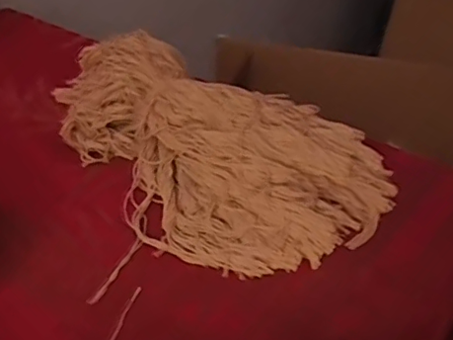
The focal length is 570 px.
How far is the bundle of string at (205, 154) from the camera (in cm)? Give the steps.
Endpoints: (54, 92), (375, 233)
Physical span ≈ 36.9 cm
Span in pixels = √((375 − 54)² + (233 − 92)²) = 351 px
Depth = focal length × physical span / span in pixels = 570 × 36.9 / 351 = 59.9 cm
